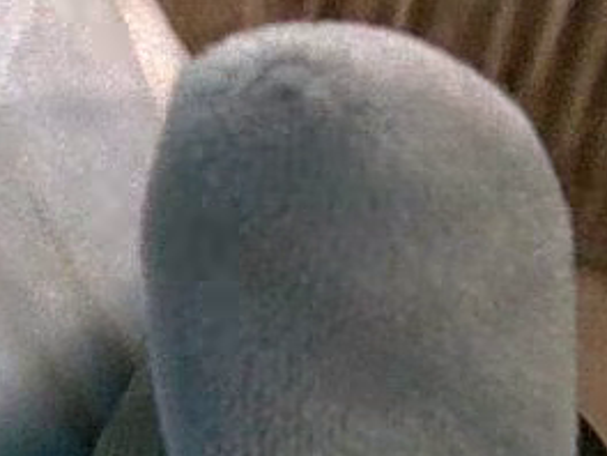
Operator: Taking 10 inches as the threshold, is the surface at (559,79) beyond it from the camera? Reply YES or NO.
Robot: YES
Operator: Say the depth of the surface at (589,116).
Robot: 60.7 centimeters
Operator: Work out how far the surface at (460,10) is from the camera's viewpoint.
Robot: 57.9 centimeters
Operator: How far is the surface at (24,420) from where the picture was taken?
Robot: 8.2 centimeters
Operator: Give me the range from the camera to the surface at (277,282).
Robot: 5.8 centimeters
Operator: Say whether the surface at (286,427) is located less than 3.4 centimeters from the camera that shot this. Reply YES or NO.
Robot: NO
